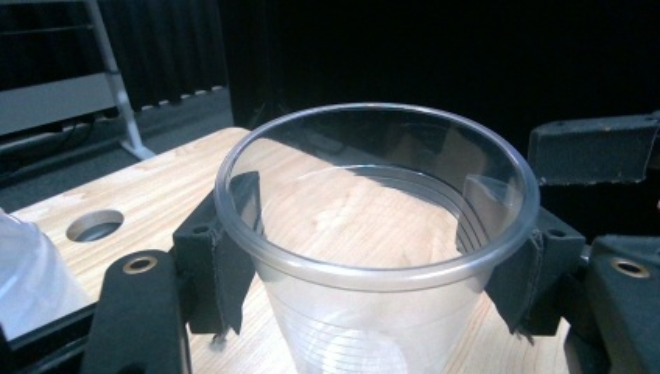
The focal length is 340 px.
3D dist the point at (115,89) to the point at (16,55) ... 17 inches
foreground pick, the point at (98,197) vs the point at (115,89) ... The point at (98,197)
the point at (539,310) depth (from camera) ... 3 inches
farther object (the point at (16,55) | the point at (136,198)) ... The point at (16,55)
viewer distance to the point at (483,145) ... 3 inches
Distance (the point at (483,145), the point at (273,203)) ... 2 inches
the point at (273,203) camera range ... 4 inches
